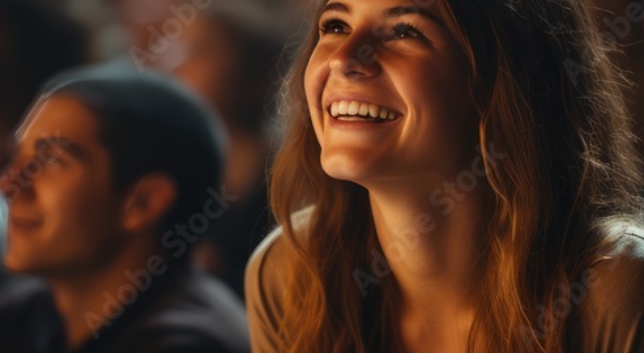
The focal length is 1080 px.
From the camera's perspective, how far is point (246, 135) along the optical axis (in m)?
4.01

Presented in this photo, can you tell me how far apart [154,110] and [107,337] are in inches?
21.6

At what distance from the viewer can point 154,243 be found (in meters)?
2.53

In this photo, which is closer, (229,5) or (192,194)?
(192,194)

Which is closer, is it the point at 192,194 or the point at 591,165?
the point at 591,165

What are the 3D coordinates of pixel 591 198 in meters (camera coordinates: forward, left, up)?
(1.75, -0.43, -0.03)

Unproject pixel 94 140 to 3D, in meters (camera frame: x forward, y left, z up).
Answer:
(2.53, 0.53, 0.08)

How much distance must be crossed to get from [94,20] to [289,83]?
2182 mm

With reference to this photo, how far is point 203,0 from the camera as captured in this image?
419cm

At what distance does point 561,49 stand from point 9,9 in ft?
8.30

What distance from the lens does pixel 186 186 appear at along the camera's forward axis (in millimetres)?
2606

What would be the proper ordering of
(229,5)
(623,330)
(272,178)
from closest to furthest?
(623,330)
(272,178)
(229,5)

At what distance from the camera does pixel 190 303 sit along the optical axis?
249cm

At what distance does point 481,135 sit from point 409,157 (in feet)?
0.38

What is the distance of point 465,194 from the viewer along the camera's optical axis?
1.77m

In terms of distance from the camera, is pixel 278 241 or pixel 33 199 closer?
pixel 278 241

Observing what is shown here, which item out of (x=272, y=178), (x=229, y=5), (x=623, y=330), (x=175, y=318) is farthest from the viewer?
(x=229, y=5)

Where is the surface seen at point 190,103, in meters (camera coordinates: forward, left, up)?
(2.64, 0.32, 0.18)

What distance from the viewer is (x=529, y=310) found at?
169 centimetres

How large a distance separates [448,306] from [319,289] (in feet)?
0.75

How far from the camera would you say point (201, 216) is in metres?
2.61

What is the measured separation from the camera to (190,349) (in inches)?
93.6

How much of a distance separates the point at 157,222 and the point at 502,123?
1090mm
